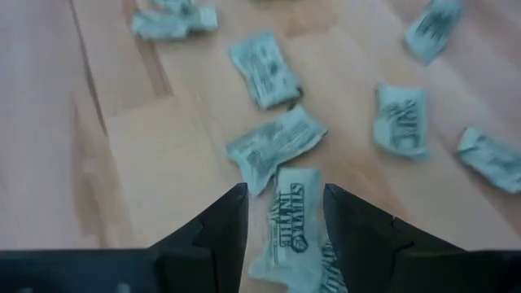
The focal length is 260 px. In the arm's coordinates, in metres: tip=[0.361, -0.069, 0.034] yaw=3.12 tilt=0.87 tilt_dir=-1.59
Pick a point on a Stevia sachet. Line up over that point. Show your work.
Stevia sachet: pixel (291, 221)
Going straight down, the gripper lands at: (284, 210)
Error right in the image ≈ 0.003 m
Error up in the image ≈ -0.005 m
Image right, in the arm's axes = (cos(yaw), sin(yaw)) = (cos(3.12), sin(3.12)) = (-1.000, 0.022)
Image up, in the arm's axes = (-sin(yaw), cos(yaw)) = (-0.022, -1.000)
Move = error right · image right + error up · image up = 0.003 · (-1.000, 0.022) + (-0.005) · (-0.022, -1.000) = (-0.003, 0.005) m
New position = tip + move = (0.361, -0.069) + (-0.003, 0.005) = (0.358, -0.064) m
Distance to move = √((-0.003)² + 0.005²) = 0.006 m
Lined up to begin with (within 0.02 m)? 0.006 < 0.02, so yes
